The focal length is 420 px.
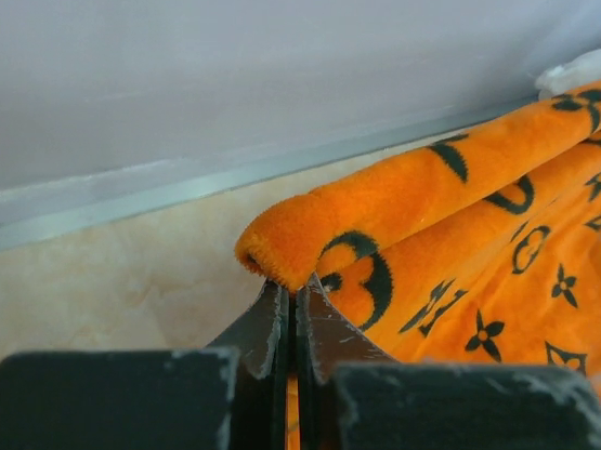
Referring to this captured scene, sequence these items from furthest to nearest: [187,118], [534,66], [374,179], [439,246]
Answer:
1. [534,66]
2. [187,118]
3. [439,246]
4. [374,179]

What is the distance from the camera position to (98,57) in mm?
242

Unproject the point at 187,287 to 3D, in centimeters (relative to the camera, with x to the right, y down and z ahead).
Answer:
(-8.8, 4.9, 32.8)

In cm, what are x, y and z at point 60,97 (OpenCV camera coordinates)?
(-14.7, -7.8, 25.4)

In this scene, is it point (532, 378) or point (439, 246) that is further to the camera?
point (439, 246)

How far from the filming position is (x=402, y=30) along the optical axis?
368 mm

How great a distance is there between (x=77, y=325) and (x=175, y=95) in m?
0.175

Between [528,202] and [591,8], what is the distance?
1.509 feet

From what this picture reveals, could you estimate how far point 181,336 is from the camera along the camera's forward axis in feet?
1.013

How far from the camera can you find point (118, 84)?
10.54 inches

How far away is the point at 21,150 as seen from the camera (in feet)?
0.902

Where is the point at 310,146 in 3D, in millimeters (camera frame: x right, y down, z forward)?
(10, -83, 449)

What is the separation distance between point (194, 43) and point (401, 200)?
186 millimetres

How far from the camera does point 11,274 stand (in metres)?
0.287

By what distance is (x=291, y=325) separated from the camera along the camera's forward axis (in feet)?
0.322

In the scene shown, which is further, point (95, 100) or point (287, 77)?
point (287, 77)

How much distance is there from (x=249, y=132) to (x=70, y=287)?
198 millimetres

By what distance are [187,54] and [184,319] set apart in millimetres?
188

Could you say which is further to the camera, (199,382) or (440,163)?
(440,163)

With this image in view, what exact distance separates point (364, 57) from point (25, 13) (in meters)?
0.263

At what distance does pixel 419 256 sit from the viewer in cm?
18.1

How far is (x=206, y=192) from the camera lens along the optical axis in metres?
0.377

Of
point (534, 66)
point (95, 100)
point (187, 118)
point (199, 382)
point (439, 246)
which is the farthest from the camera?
point (534, 66)
